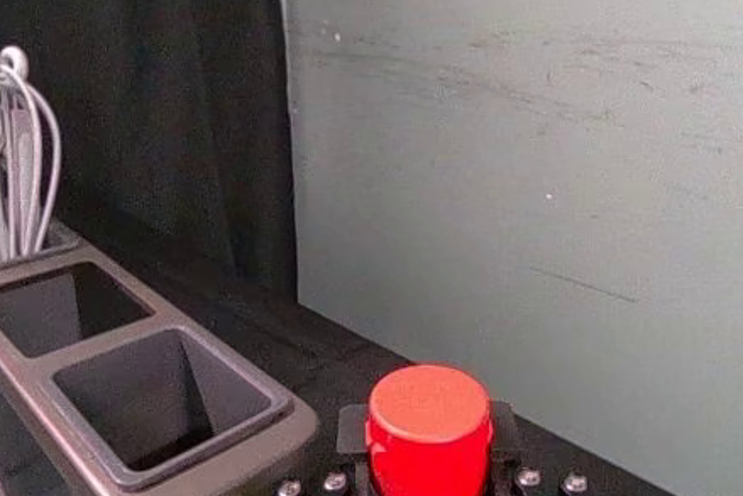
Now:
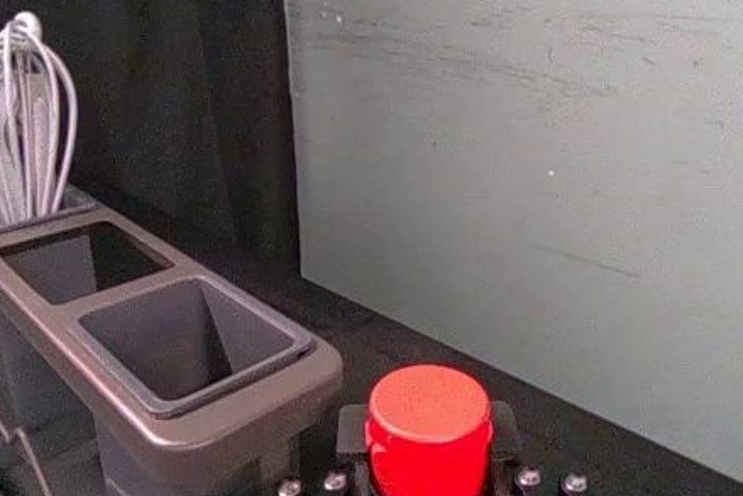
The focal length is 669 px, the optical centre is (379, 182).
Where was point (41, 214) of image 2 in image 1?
[23, 253]
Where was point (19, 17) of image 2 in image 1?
[5, 52]
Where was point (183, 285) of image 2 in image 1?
[162, 336]
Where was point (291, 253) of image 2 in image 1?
[289, 269]
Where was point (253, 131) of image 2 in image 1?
[251, 147]
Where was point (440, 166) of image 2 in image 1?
[438, 186]
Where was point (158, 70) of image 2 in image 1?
[156, 86]
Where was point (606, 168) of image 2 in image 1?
[605, 192]
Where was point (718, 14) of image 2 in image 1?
[717, 40]
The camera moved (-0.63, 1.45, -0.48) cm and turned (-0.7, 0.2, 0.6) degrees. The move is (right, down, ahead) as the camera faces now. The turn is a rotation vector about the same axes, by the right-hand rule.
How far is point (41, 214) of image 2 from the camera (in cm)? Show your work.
Match in image 1: (23, 253)
Lens distortion: small
Corrected for the turn = (23, 253) rotated by (0.7, -0.2, -0.6) degrees = (21, 249)
Disparity in y = 249 − 214 = 35 px
Pixels from centre = 249 − 182 = 67 px
Depth = (focal length × move down − pixels from centre × move ahead) / disparity = (669 × 1.45 − 67 × (-0.48)) / 35 = (970.05 − (-32.16)) / 35 = 1002.21 / 35 = 28.6 cm
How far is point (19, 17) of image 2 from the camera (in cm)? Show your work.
Match in image 1: (5, 52)
Lens distortion: small
Corrected for the turn = (5, 52) rotated by (0.7, -0.2, -0.6) degrees = (0, 47)
Disparity in y = 47 − 17 = 30 px
Pixels from centre = 47 − 182 = -135 px
Depth = (focal length × move down − pixels from centre × move ahead) / disparity = (669 × 1.45 − (-135) × (-0.48)) / 30 = (970.05 − 64.8) / 30 = 905.25 / 30 = 30.2 cm
